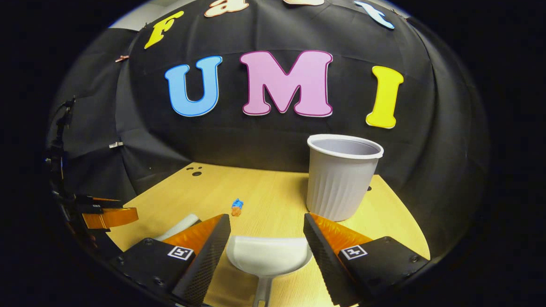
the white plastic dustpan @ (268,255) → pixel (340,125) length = 22 in
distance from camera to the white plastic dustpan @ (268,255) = 11 in
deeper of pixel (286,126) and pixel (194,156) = pixel (194,156)
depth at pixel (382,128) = 21 in
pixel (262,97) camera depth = 22 in
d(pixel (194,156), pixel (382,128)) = 37 in
